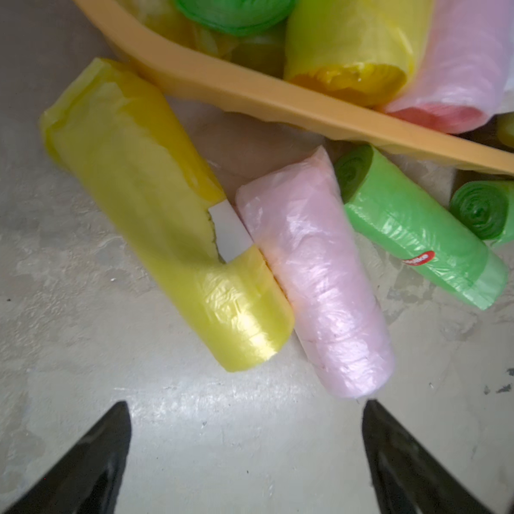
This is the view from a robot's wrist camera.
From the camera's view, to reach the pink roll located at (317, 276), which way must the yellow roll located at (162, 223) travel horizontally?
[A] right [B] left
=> A
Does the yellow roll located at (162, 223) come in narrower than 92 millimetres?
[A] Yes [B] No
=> A
